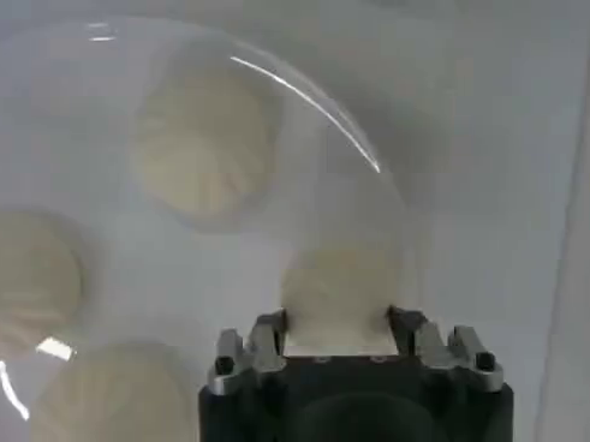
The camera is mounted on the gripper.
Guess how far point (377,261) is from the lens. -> approximately 21.8 centimeters
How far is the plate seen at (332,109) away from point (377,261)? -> approximately 10.5 centimeters
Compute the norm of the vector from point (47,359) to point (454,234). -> approximately 27.3 centimeters
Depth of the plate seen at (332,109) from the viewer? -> approximately 25.6 centimeters
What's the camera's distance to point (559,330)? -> approximately 29.4 centimeters
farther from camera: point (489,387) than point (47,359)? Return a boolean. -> false
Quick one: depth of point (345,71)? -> approximately 27.3 centimeters
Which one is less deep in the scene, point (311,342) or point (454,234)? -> point (311,342)
